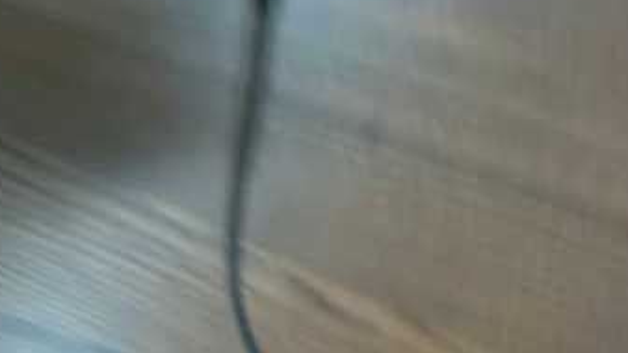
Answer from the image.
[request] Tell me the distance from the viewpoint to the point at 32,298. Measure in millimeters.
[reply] The depth is 233 mm.
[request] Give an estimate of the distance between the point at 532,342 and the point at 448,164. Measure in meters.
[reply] About 0.119 m apart.
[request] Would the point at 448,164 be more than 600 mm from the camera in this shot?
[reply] No
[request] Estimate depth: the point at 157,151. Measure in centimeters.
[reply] 22.7 cm.
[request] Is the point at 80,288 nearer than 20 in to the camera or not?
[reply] Yes
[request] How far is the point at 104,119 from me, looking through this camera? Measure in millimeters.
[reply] The depth is 217 mm.
